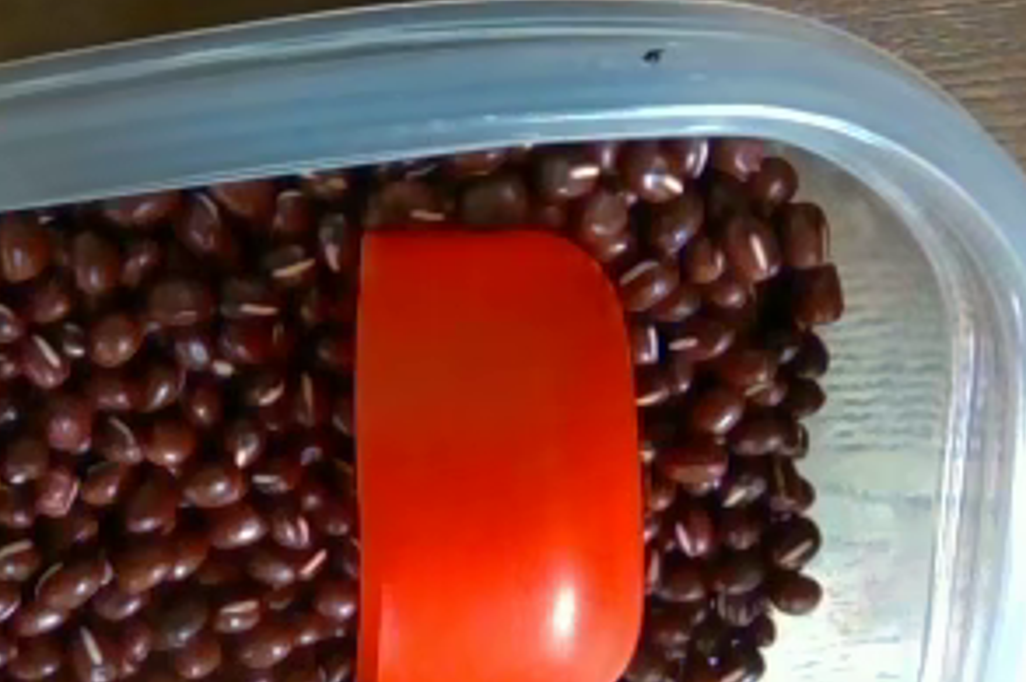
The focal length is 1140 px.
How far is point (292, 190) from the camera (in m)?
0.12
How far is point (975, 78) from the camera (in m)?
0.17
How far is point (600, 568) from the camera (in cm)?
11.5
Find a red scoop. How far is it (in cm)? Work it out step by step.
Location: (495, 477)
Endpoints: (362, 489), (639, 489)
Size in pixels = 639 - 362 = 277 px
Physical size ≈ 2.8 cm
Depth = focal length * physical size / size in pixels = 1140 * 2.8 / 277 = 11.5 cm
